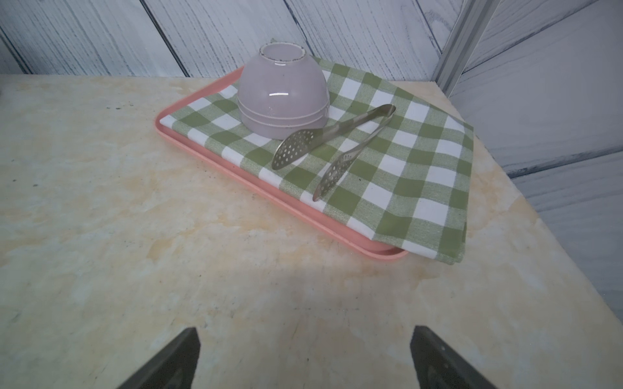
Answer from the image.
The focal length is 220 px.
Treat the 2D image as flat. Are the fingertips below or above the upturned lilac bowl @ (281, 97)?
Below.
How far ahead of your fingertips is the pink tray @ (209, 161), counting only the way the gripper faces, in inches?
5.7 inches.
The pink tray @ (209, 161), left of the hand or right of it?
Left.
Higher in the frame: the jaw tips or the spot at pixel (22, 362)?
The jaw tips.
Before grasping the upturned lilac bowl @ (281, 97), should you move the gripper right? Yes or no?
No.
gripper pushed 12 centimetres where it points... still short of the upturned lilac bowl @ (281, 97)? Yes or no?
Yes.
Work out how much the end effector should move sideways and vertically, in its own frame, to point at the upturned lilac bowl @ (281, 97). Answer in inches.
Left 1.1 inches, up 3.1 inches.
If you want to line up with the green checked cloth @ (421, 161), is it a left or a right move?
Right.
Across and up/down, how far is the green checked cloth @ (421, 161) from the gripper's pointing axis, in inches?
Right 4.3 inches, up 1.0 inches.
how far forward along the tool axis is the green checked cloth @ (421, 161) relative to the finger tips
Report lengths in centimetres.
14.8 centimetres.
